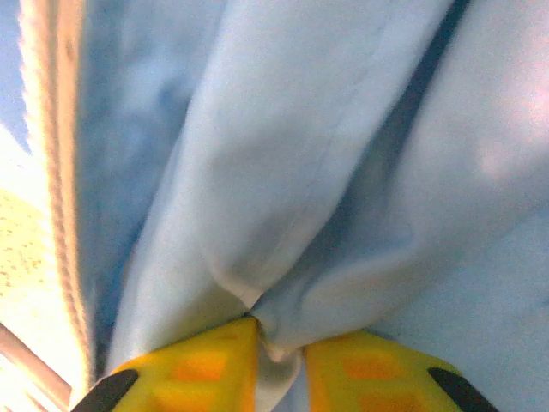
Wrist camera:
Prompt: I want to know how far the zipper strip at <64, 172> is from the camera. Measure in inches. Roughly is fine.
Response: 3

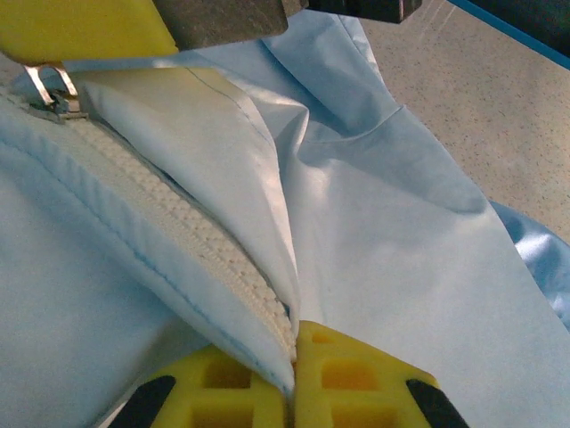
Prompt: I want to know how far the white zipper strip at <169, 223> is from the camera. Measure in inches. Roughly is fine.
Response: 3

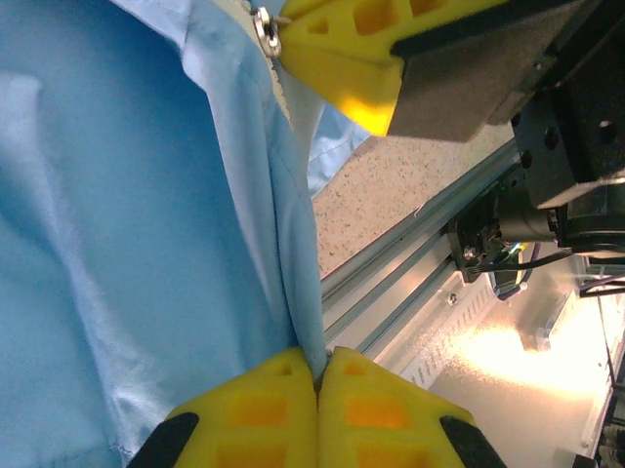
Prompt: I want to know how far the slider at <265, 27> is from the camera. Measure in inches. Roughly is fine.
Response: 4

